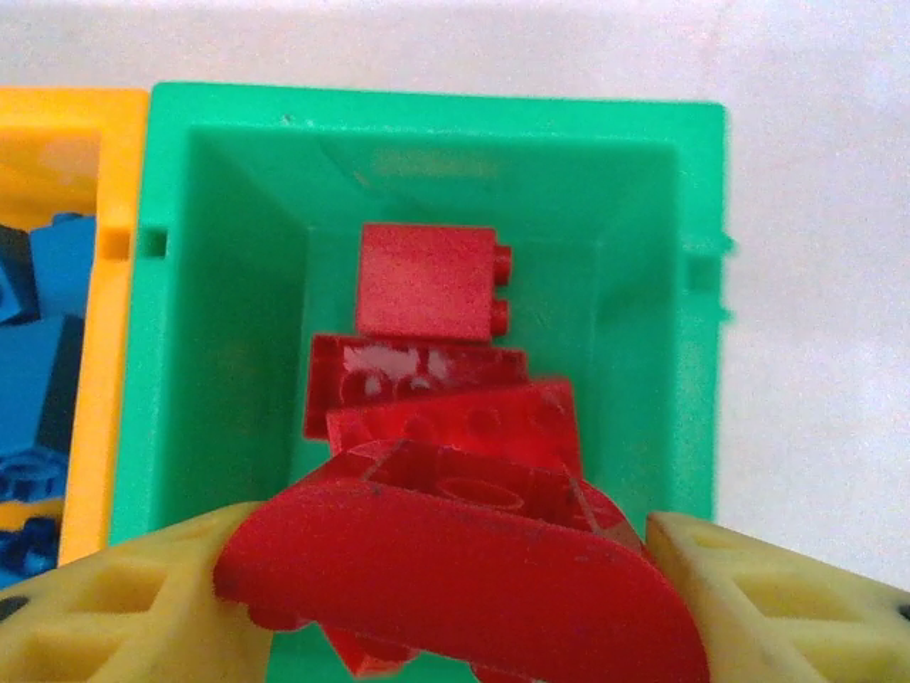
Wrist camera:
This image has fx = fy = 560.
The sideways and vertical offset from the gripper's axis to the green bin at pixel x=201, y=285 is 5.8cm left and 2.8cm up.
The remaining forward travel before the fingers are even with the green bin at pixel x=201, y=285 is 4.7cm.
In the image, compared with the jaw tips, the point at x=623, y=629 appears lower.
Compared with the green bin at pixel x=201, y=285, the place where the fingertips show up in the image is lower.
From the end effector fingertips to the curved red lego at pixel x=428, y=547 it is 3.2cm.
